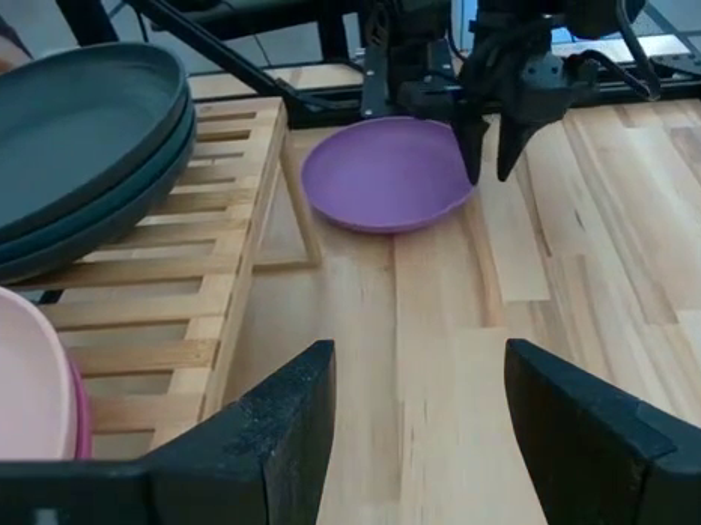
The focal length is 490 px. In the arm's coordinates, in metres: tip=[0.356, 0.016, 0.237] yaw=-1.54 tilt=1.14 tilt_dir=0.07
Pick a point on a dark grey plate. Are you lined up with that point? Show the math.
Dark grey plate: pixel (38, 128)
Going straight down, the gripper lands: below the image
Error right in the image ≈ -0.230 m
Error up in the image ≈ 0.212 m
Image right, in the arm's axes = (cos(yaw), sin(yaw)) = (cos(-1.54), sin(-1.54)) = (0.031, -1.000)
Image up, in the arm's axes = (-sin(yaw), cos(yaw)) = (1.000, 0.031)
Move = error right × image right + error up × image up = -0.230 × (0.031, -1.000) + 0.212 × (1.000, 0.031) = (0.205, 0.237) m
Target = tip + move = (0.356, 0.016) + (0.205, 0.237) = (0.561, 0.253) m
Length of the move = √(0.205² + 0.237²) = 0.313 m
Lined up (within 0.02 m)? 0.313 ≥ 0.02, so no
